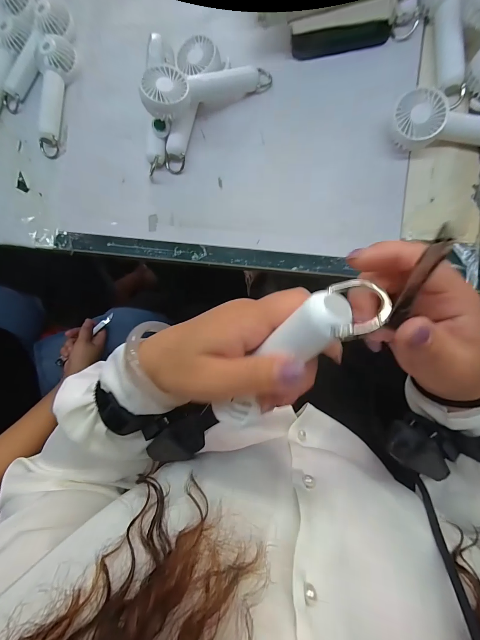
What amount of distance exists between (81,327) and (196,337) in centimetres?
48.8

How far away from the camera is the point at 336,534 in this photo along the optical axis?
0.19m

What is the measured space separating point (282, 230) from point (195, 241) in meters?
0.11

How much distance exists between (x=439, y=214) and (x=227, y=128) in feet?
0.92

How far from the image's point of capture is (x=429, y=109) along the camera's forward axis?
0.30 meters

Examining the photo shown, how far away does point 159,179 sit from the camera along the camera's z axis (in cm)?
38.2

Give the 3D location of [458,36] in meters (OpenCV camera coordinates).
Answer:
(0.242, -0.314, 0.314)

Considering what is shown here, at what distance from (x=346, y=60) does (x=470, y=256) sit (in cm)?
28.9

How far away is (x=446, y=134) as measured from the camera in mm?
322

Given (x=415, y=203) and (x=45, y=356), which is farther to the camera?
(x=45, y=356)

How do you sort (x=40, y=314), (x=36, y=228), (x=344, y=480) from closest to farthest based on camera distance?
(x=344, y=480) < (x=36, y=228) < (x=40, y=314)

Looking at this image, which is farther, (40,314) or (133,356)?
(40,314)

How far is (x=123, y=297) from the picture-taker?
102.8 centimetres

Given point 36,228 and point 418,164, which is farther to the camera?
point 36,228

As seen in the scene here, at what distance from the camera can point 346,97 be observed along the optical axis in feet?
1.16

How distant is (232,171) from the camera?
36.9 cm

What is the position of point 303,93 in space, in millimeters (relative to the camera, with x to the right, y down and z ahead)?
(81, -289, 362)

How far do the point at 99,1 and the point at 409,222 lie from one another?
54.1 cm

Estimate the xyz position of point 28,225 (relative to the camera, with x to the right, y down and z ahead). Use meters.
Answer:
(-0.302, -0.134, 0.404)

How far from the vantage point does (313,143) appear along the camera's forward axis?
35.8 cm

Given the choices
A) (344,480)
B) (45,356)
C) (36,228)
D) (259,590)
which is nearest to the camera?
(259,590)

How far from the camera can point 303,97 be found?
362mm

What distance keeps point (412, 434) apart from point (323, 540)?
106mm
